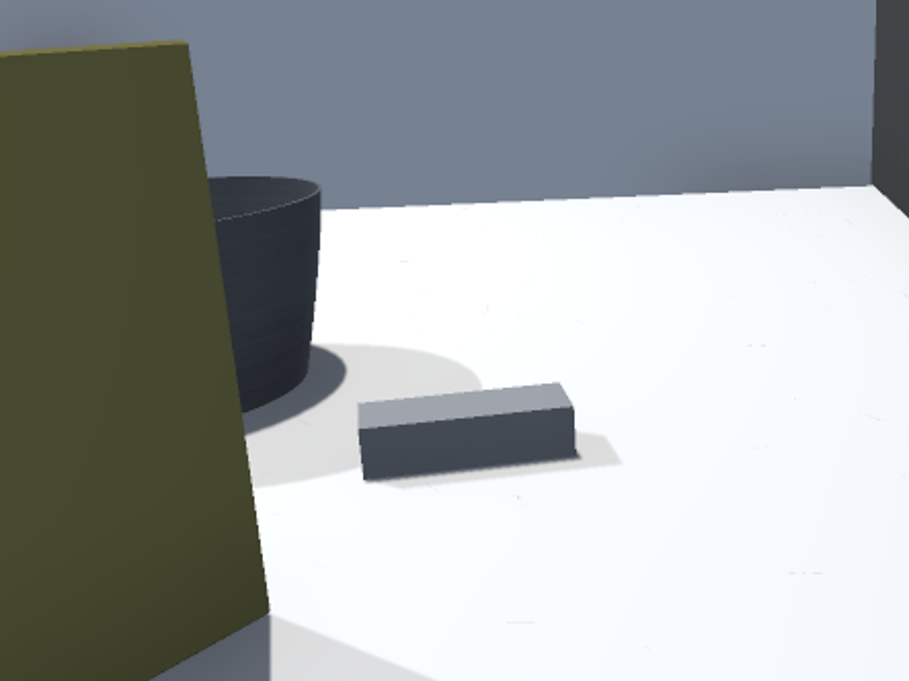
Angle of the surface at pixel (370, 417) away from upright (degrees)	89°
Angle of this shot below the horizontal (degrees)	15°
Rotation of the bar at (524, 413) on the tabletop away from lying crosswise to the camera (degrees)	5°
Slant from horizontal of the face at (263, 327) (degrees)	78°
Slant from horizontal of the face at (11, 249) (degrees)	90°
